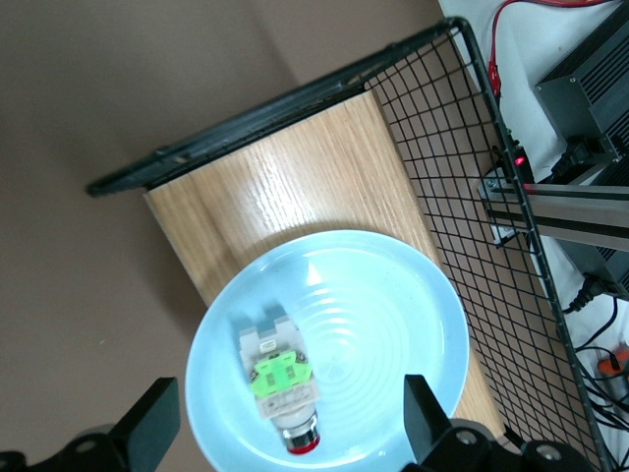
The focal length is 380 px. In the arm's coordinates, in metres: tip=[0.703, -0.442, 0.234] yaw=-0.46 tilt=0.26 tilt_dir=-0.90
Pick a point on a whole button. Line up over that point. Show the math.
Whole button: pixel (279, 379)
Going straight down, the gripper lands at: (272, 319)
Error right in the picture ≈ 0.001 m
Error up in the picture ≈ -0.031 m
Picture right, in the arm's axes = (cos(yaw), sin(yaw)) = (cos(-0.46), sin(-0.46)) = (0.896, -0.444)
Picture up, in the arm's axes = (-sin(yaw), cos(yaw)) = (0.444, 0.896)
Move = error right × picture right + error up × picture up = 0.001 × (0.896, -0.444) + (-0.031) × (0.444, 0.896) = (-0.013, -0.028) m
Target = tip + move = (0.703, -0.442) + (-0.013, -0.028) = (0.690, -0.470) m
Length of the move = √((-0.013)² + (-0.028)²) = 0.031 m
Already lined up (within 0.02 m)? 0.031 ≥ 0.02, so no
